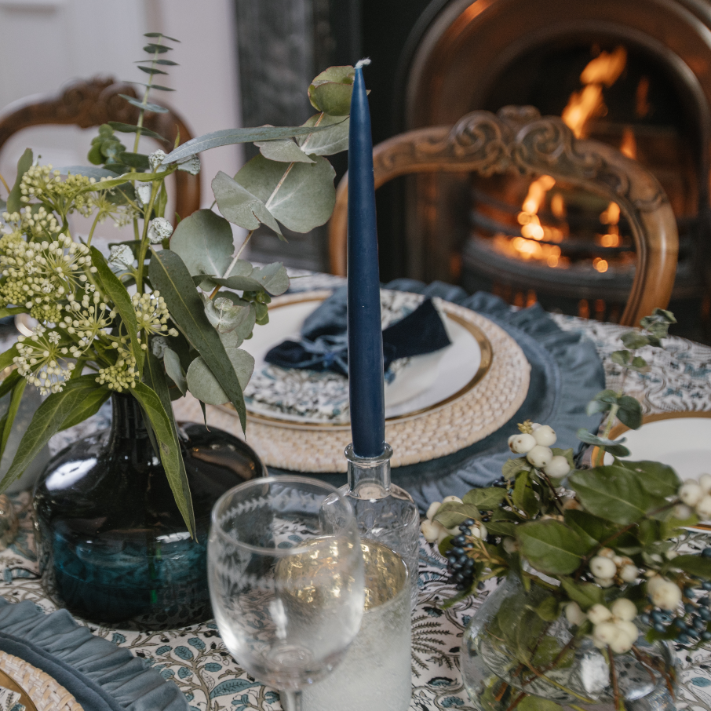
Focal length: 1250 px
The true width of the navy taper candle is 18 mm.
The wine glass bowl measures 88 mm across.
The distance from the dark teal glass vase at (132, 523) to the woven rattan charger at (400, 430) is 280 mm.
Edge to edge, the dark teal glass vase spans 151 mm.
